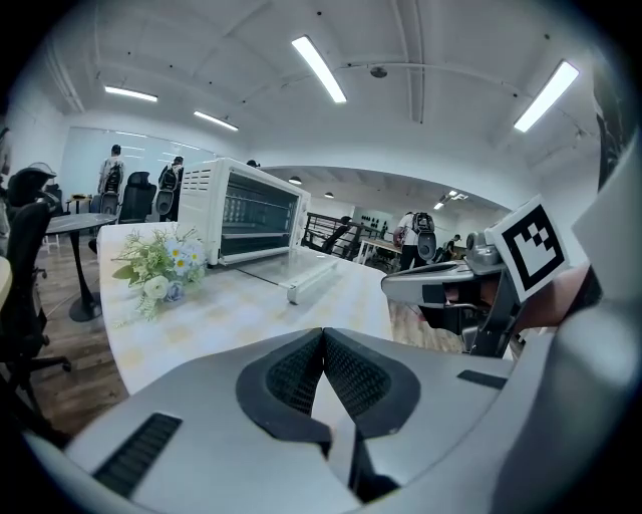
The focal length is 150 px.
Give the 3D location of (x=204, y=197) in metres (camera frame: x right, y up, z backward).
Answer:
(-0.301, 0.144, -0.310)

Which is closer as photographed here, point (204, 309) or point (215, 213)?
point (204, 309)

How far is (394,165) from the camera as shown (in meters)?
2.854

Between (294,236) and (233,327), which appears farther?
(294,236)

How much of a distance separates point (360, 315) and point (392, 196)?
4998 millimetres

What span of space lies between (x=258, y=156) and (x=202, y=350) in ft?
18.608

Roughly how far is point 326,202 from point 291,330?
5.405 metres

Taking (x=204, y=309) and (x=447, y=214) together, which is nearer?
(x=204, y=309)

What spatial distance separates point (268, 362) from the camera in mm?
62

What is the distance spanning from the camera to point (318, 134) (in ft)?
10.914

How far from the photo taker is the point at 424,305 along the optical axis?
14.1cm

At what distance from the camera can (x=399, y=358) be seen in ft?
0.207

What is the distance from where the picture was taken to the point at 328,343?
0.311 ft

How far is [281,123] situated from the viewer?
360.3cm

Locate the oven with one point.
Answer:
[251,224]

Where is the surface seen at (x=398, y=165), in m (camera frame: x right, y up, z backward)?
(1.630, 1.948, -2.821)

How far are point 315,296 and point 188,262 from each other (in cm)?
28.4

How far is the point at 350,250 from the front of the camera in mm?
3500
